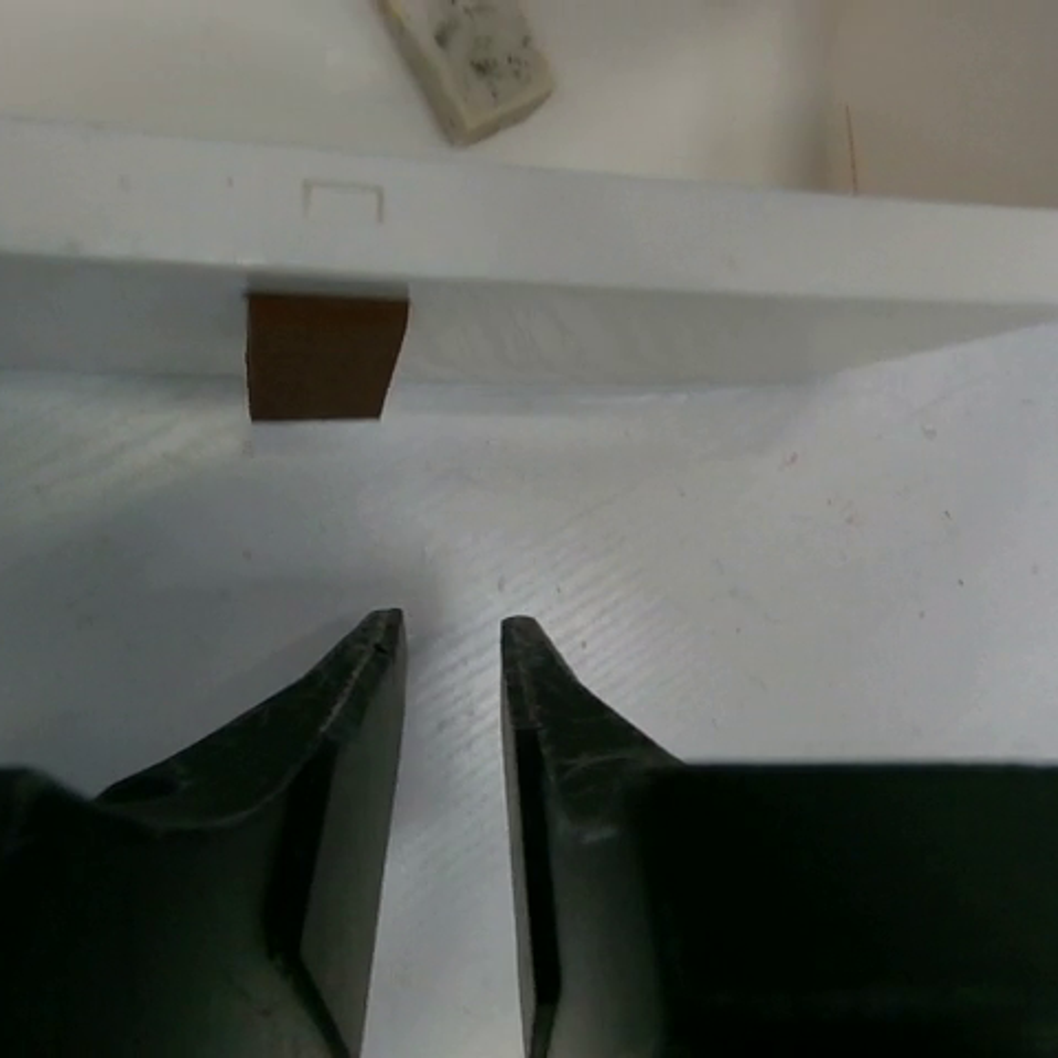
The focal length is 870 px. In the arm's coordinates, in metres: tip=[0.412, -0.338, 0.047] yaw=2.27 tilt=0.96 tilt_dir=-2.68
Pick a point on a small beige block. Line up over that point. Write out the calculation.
Small beige block: at (470, 54)
Where the gripper would land: (416, 626)
Gap right in the picture: about 0.006 m
Gap up in the picture: about 0.108 m
Picture right, in the arm's axes = (cos(yaw), sin(yaw)) = (cos(2.27), sin(2.27)) = (-0.644, 0.765)
Picture up, in the arm's axes = (-sin(yaw), cos(yaw)) = (-0.765, -0.644)
Move = gap right * picture right + gap up * picture up = 0.006 * (-0.644, 0.765) + 0.108 * (-0.765, -0.644) = (-0.086, -0.065) m
New position = tip + move = (0.412, -0.338) + (-0.086, -0.065) = (0.326, -0.403) m
Length of the move = sqrt((-0.086)^2 + (-0.065)^2) = 0.108 m
Lined up before moving (within 0.02 m)? 0.108 >= 0.02, so no
